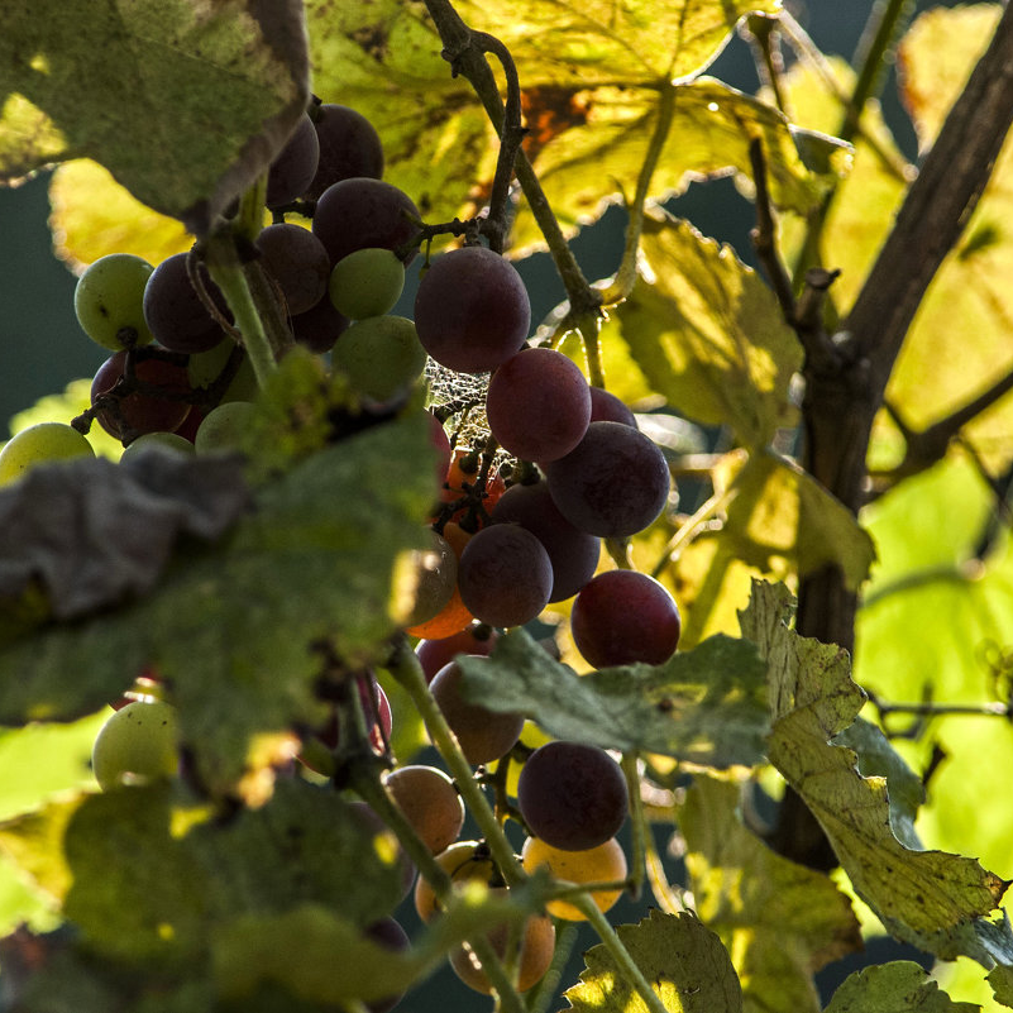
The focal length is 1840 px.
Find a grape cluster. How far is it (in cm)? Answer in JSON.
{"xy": [477, 531], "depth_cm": 27.0}
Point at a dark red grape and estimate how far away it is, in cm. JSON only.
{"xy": [471, 309], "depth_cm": 24.6}
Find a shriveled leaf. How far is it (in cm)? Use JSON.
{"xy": [858, 799], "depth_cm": 24.9}
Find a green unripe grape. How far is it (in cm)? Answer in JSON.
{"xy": [39, 450], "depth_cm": 24.0}
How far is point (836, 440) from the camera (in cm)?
34.2
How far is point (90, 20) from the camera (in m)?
0.213
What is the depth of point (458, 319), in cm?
24.6
